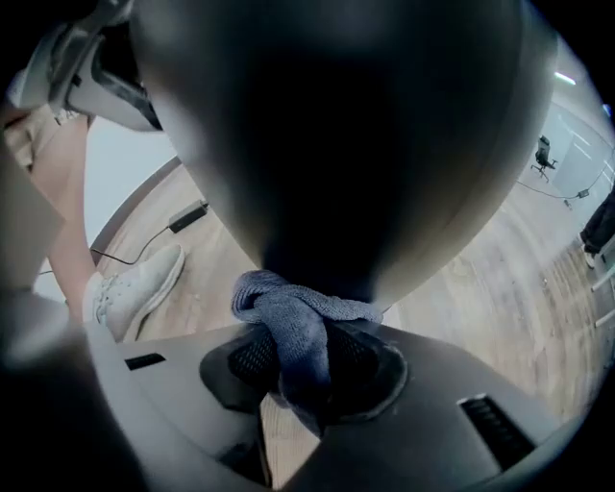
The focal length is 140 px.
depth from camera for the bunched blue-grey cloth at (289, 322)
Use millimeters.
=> around 74mm
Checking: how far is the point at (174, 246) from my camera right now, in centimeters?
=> around 25.8cm
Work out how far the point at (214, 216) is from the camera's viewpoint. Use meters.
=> around 0.354m
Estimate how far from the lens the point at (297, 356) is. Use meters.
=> around 0.069m
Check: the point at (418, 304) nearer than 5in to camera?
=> no
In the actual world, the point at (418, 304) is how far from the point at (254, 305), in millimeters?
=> around 216mm
